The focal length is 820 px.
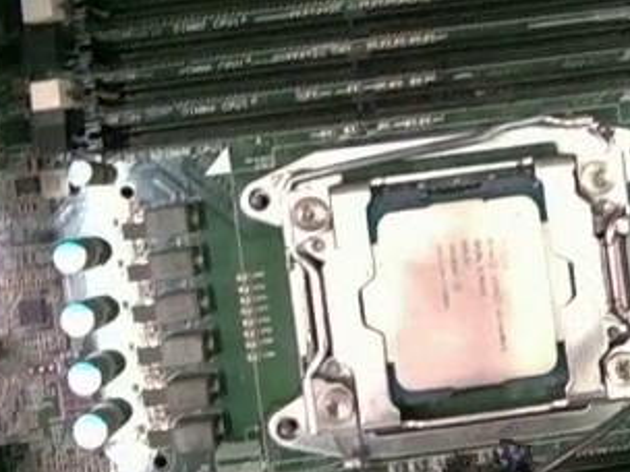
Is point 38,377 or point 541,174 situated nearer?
point 541,174

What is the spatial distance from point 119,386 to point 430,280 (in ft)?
0.27

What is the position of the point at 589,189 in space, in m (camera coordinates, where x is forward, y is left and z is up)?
(0.192, -0.066, 0.011)

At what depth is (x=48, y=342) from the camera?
0.22 meters

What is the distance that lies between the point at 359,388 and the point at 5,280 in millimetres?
92

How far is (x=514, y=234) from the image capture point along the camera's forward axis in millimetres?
192

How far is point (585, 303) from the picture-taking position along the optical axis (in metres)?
0.19

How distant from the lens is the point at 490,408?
0.20 m

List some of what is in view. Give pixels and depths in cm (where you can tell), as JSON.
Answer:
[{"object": "thin wire lever", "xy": [583, 444]}, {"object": "cpu", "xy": [463, 297], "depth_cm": 19.5}]

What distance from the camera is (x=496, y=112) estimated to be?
0.20 m

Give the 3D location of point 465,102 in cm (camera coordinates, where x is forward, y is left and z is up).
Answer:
(19.8, -3.7, 3.3)

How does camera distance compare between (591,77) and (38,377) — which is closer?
(591,77)

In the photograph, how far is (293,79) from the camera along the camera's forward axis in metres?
0.20

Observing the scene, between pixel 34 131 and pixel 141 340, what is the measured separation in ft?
0.19

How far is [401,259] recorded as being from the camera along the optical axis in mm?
197

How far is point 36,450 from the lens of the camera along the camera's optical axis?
0.714ft

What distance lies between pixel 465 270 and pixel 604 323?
1.43 inches
